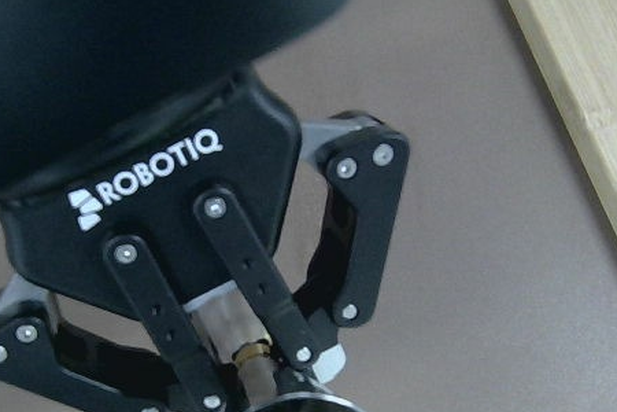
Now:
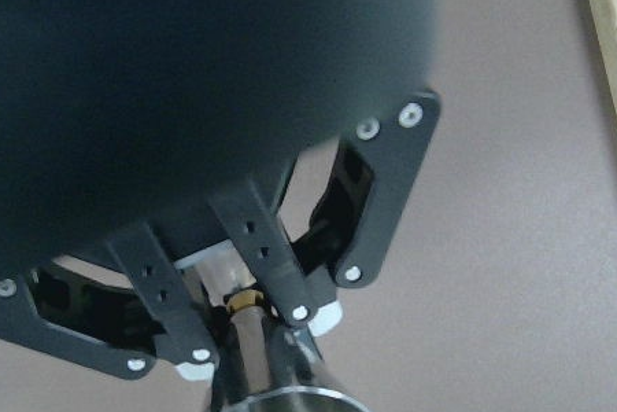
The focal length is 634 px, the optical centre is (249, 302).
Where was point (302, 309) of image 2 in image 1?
[305, 351]
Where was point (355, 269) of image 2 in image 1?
[351, 307]
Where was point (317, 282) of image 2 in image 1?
[317, 325]
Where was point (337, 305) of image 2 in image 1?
[339, 349]
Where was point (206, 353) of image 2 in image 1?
[216, 400]
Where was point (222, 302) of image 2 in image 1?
[231, 359]
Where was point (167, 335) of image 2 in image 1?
[179, 384]
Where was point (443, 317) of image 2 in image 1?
[460, 399]
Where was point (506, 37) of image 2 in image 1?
[483, 136]
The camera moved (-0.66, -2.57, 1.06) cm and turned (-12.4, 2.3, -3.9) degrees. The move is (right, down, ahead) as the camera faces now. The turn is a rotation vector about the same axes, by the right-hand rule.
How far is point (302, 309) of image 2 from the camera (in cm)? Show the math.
In image 1: (305, 351)
Lens distortion: small
Without the rotation = (305, 351) rotated by (12.4, -2.3, 3.9) degrees = (281, 216)
Disparity in y = 216 - 309 = -93 px
Pixels from centre = 216 - 302 = -86 px
Depth = (focal length * move down - pixels from centre * move ahead) / disparity = (634 * (-2.57) - (-86) * 1.06) / (-93) = (-1629.38 - (-91.16)) / (-93) = -1538.22 / (-93) = 16.5 cm
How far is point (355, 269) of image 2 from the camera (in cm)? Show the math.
In image 1: (351, 307)
Lens distortion: small
Without the rotation = (351, 307) rotated by (12.4, -2.3, 3.9) degrees = (331, 175)
Disparity in y = 175 - 269 = -94 px
Pixels from centre = 175 - 302 = -127 px
Depth = (focal length * move down - pixels from centre * move ahead) / disparity = (634 * (-2.57) - (-127) * 1.06) / (-94) = (-1629.38 - (-134.62)) / (-94) = -1494.76 / (-94) = 15.9 cm
